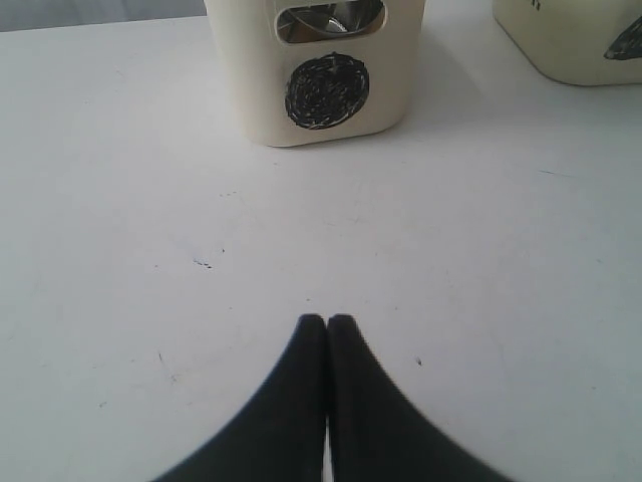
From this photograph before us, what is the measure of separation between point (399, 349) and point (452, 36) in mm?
435

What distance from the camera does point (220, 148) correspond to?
0.42 m

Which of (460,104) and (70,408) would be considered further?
(460,104)

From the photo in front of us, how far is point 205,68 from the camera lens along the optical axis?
53.8 cm

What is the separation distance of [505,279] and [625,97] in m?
0.28

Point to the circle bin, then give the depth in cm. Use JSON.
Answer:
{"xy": [316, 70], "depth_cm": 36.4}

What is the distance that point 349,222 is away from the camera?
0.35 meters

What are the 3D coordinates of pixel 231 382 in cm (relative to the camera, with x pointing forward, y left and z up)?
(25.6, 4.5, -8.4)

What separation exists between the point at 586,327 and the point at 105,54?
0.56 m

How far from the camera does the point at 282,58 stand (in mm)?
352

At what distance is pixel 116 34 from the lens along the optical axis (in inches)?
24.42

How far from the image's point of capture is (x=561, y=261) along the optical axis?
0.31m

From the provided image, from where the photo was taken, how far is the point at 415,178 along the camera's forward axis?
0.38m

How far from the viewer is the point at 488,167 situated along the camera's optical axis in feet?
1.28

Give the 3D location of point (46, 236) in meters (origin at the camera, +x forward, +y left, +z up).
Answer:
(0.346, 0.189, -0.012)

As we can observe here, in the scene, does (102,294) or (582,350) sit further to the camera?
(102,294)

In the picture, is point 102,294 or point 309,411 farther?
point 102,294

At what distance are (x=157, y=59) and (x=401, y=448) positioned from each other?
0.57 metres
